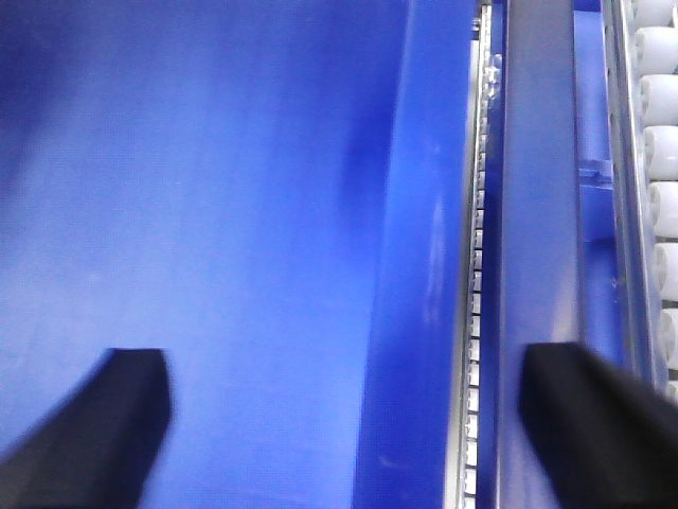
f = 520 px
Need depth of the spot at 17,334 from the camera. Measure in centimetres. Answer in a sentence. The spot at 17,334 is at a depth of 25.8 centimetres.
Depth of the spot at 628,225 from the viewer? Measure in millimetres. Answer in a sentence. The estimated depth of the spot at 628,225 from the camera is 293 millimetres.
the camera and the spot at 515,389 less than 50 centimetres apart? Yes.
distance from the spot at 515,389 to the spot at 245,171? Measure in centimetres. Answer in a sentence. The segment joining the spot at 515,389 and the spot at 245,171 has a length of 17.2 centimetres.
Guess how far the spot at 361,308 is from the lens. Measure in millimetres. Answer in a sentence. The spot at 361,308 sits 261 millimetres from the camera.
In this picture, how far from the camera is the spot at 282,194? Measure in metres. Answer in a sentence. The spot at 282,194 appears at a camera distance of 0.279 metres.
